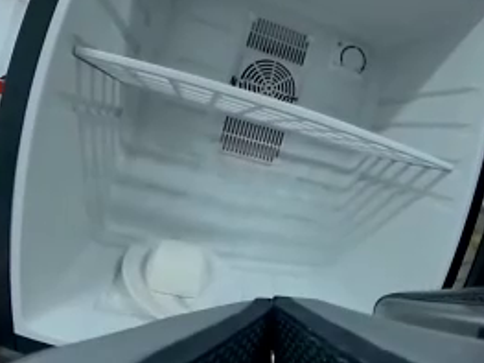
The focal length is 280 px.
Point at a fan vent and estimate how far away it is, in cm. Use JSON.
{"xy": [275, 39], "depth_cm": 38.3}
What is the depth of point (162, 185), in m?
0.362
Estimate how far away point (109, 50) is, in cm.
22.2
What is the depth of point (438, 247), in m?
0.265
